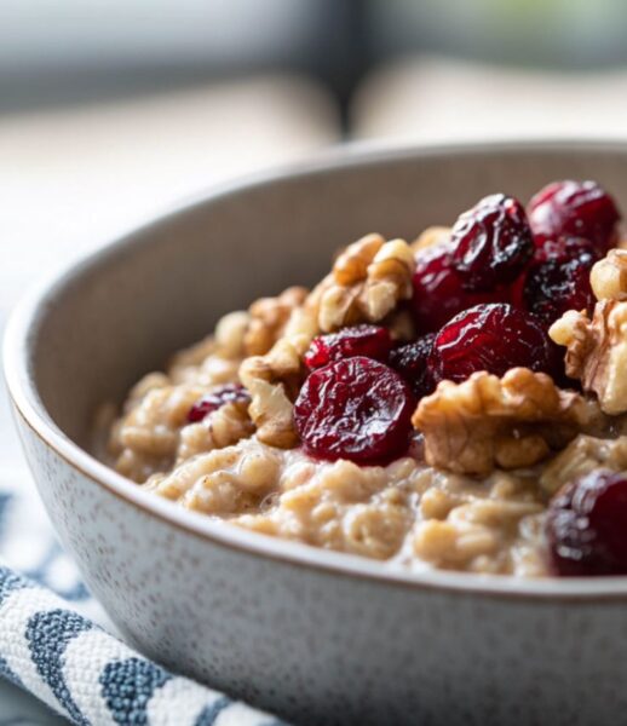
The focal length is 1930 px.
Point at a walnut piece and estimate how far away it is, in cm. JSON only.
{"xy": [498, 421], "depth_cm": 29.1}
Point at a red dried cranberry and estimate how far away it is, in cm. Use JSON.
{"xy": [490, 344], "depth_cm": 30.3}
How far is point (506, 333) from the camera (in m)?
0.305
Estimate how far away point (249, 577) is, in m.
0.263
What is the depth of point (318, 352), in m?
0.322
